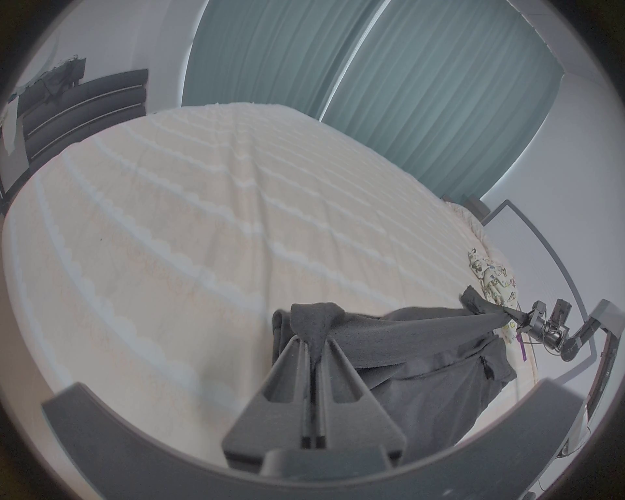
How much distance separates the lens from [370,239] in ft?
0.941

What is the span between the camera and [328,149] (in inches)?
21.88

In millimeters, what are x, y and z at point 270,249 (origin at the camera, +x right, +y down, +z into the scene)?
(-46, -1, 188)

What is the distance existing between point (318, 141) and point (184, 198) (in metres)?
0.563

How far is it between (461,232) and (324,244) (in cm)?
98.2

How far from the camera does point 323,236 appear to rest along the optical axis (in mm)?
240

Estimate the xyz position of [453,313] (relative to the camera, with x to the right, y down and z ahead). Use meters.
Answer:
(0.274, 0.123, 0.254)

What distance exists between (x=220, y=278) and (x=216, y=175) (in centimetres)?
17.5

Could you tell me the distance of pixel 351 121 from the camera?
121.3 centimetres

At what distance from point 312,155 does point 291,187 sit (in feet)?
0.747

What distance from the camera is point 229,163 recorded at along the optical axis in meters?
0.256

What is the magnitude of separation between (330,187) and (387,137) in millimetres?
1369

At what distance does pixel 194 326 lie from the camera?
0.359ft

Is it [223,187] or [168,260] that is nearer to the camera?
[168,260]

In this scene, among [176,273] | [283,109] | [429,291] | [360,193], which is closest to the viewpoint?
[176,273]

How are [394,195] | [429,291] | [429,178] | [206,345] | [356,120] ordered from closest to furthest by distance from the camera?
[206,345]
[429,291]
[394,195]
[356,120]
[429,178]

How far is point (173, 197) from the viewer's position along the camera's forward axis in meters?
0.171

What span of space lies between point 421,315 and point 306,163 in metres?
0.397

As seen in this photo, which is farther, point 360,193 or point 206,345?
point 360,193

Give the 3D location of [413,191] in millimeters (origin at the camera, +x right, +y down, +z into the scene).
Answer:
(522, -299, 754)

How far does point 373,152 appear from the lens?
98.4 cm

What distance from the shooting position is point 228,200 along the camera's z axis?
0.205 meters

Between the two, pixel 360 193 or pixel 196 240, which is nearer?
pixel 196 240
